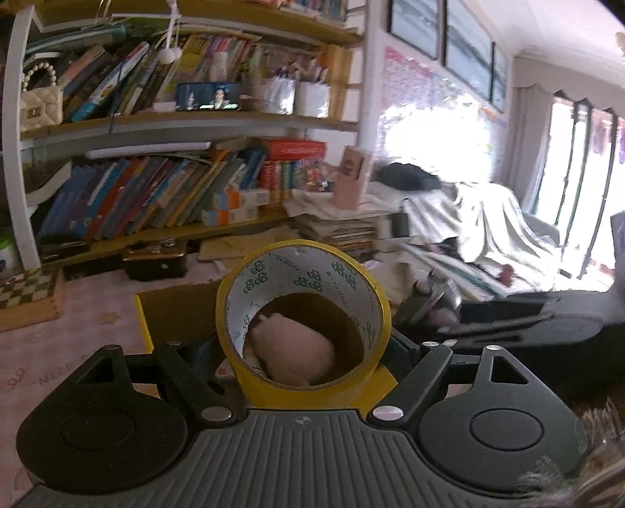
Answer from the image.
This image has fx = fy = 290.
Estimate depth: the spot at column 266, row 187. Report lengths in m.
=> Approximately 0.813 m.
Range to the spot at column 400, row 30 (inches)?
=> Approximately 43.8 in.
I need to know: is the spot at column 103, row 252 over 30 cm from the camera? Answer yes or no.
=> Yes.
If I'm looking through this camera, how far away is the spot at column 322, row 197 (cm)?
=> Approximately 82.2 cm.
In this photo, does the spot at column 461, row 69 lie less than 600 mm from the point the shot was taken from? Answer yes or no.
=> No.
